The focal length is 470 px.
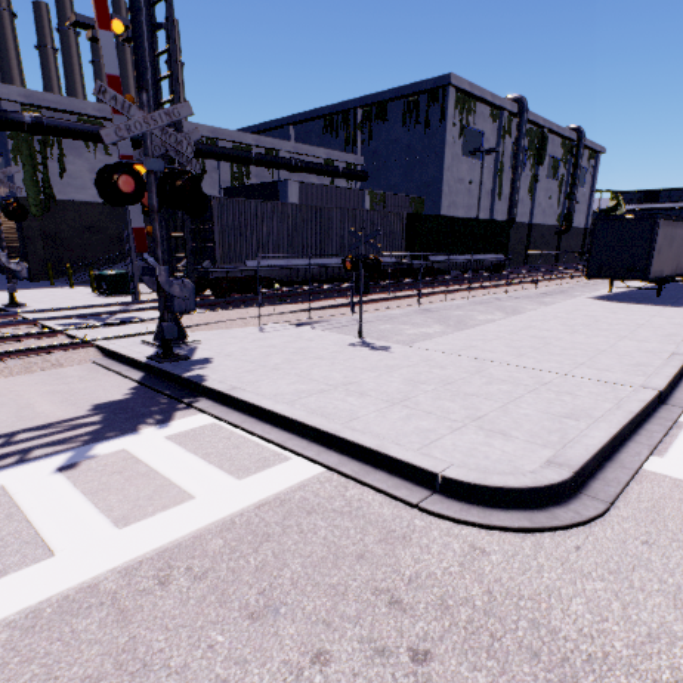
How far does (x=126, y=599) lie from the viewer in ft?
11.5

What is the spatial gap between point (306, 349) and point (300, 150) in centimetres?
3592

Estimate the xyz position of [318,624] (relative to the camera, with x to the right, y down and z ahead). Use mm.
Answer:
(-168, 2086, 3289)

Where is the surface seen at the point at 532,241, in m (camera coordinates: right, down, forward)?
(23.00, -11.70, 58.62)

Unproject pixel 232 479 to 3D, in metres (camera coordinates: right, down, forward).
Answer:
(-1.29, 1.65, 5.44)

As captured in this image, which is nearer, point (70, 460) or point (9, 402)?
point (70, 460)

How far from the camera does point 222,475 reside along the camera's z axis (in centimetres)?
555

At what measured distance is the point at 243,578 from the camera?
3.76 m

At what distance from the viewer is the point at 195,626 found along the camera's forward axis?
3.26m

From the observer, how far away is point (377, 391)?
807 cm

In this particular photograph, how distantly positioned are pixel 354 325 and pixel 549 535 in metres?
11.6

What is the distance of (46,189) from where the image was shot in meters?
29.9

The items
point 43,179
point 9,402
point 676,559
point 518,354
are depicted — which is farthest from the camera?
point 43,179

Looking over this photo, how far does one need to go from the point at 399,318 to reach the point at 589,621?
561 inches

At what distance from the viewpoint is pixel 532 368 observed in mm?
9663

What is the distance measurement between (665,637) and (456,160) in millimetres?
45979

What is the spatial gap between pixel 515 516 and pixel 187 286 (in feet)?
25.8

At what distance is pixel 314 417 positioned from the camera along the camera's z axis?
670 centimetres

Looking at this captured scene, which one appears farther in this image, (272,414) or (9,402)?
(9,402)

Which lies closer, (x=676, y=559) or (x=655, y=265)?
(x=676, y=559)

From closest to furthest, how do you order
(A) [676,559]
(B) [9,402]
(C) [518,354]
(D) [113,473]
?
1. (A) [676,559]
2. (D) [113,473]
3. (B) [9,402]
4. (C) [518,354]

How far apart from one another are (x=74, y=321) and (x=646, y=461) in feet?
50.5

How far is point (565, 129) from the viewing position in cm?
5887
